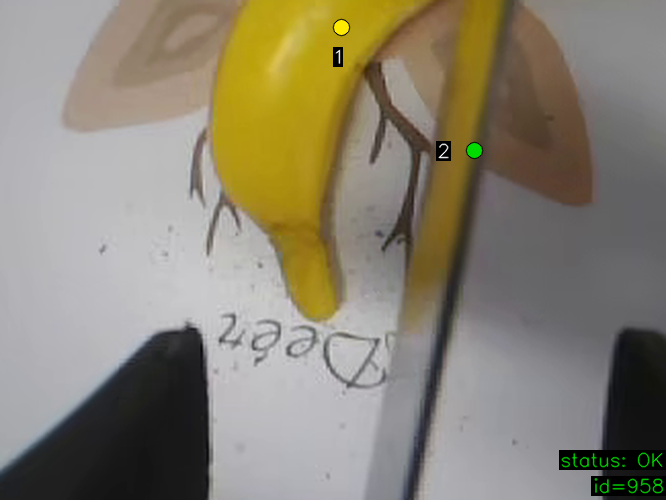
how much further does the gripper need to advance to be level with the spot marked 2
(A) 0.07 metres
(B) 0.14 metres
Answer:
B
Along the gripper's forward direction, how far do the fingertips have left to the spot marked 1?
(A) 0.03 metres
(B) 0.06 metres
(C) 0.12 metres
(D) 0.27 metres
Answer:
C
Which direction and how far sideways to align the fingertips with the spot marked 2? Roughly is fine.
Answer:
right by 0.02 metres
